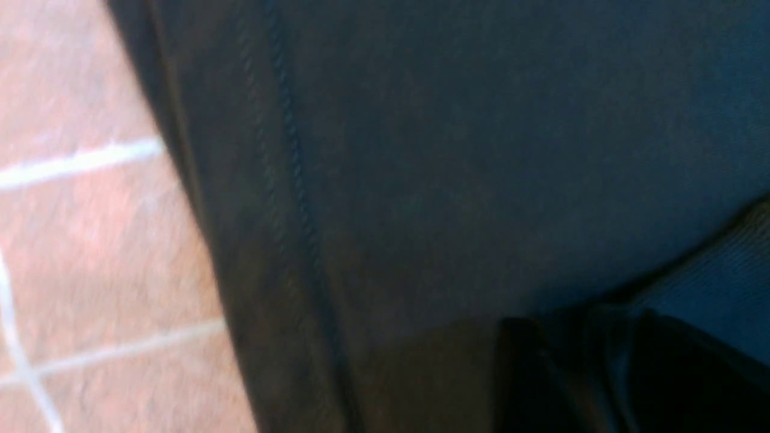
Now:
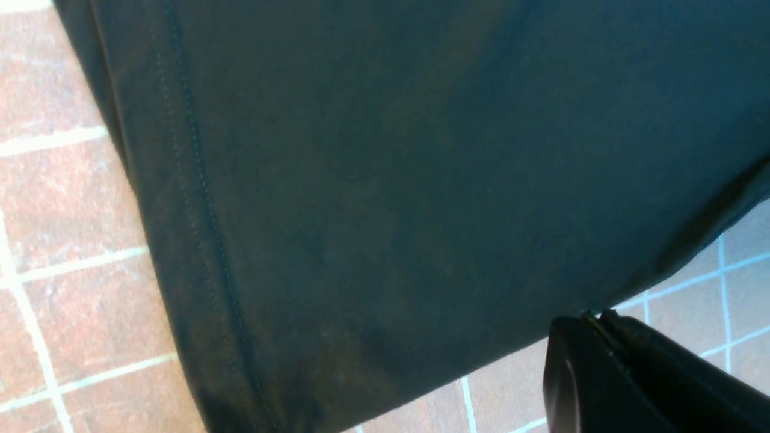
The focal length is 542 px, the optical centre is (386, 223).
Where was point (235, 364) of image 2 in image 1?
out of view
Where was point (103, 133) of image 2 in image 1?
[153, 150]
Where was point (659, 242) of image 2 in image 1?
out of view
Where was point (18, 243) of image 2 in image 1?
[31, 316]
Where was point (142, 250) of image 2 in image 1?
[209, 326]
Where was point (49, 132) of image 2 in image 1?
[71, 150]
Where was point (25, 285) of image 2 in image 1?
[44, 376]
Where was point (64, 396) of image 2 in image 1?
out of view
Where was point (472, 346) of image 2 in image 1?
out of view
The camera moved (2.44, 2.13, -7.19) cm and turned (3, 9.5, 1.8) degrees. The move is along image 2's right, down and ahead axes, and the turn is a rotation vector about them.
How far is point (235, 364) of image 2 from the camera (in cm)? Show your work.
Match in image 1: out of view, so can't triangulate
Depth by eye ≈ 19.7 cm
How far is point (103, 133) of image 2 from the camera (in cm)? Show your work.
Match in image 1: (153, 150)
Lens distortion: small
Corrected for the turn = (153, 150) rotated by (-3, -9.5, -1.8) degrees = (37, 183)
Shift in x = 37 − 103 = -66 px
Pixels from centre = 37 − 386 = -349 px
Depth = (focal length × move right − pixels from centre × move ahead) / shift = (542 × 2.44 − (-349) × (-7.19)) / (-66) = (1322.48 − 2509.31) / (-66) = -1186.83 / (-66) = 18.0 cm
